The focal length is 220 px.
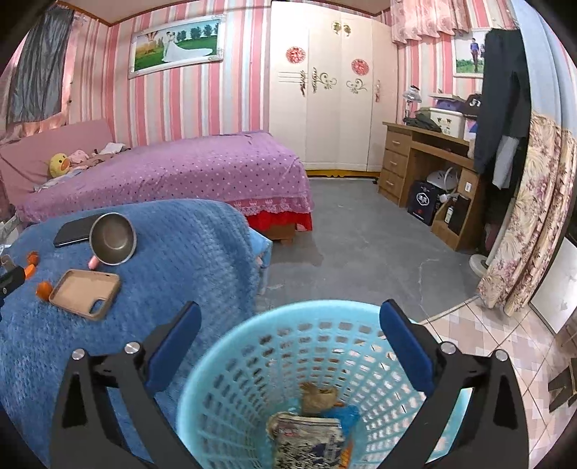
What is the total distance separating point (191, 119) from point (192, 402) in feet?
9.910

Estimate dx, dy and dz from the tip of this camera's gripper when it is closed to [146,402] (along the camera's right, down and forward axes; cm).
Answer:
(-4.0, 0.8, -9.1)

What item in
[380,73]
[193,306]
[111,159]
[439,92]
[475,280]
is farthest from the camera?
[380,73]

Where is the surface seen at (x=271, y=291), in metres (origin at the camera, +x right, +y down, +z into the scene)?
(-0.075, 0.234, 0.933)

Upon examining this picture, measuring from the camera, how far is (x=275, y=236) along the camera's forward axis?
1181 millimetres

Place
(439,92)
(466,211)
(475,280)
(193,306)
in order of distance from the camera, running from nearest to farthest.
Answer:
1. (193,306)
2. (475,280)
3. (466,211)
4. (439,92)

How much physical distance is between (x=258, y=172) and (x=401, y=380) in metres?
0.930

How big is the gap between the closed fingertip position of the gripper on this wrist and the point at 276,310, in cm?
9.6

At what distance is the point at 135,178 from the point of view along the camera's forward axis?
0.866 metres

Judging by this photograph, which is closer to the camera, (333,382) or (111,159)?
(333,382)

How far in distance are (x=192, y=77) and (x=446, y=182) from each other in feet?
9.890

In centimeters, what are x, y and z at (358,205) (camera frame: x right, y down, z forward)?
(58.6, -26.3, 180.5)

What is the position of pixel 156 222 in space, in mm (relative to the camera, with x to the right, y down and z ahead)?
(-243, -27, 357)

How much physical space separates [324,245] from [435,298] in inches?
26.74

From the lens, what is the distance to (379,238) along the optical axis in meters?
1.348

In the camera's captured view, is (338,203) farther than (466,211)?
Yes

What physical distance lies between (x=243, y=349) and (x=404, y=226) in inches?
63.21

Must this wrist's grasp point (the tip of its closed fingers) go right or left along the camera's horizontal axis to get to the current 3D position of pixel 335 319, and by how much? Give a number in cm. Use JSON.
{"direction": "right", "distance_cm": 5.1}

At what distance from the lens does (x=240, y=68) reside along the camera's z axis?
85.16 inches

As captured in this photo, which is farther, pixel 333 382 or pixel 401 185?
pixel 401 185

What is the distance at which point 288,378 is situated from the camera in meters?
0.271

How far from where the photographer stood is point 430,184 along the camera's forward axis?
1.516 meters

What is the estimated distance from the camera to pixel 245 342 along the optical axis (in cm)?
19.6

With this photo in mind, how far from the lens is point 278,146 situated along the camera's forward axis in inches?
48.82

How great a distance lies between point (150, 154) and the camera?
4.196 ft

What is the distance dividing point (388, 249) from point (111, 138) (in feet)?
11.467

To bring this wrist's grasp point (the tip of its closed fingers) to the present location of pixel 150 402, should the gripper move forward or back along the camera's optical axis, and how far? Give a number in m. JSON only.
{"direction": "back", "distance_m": 0.091}
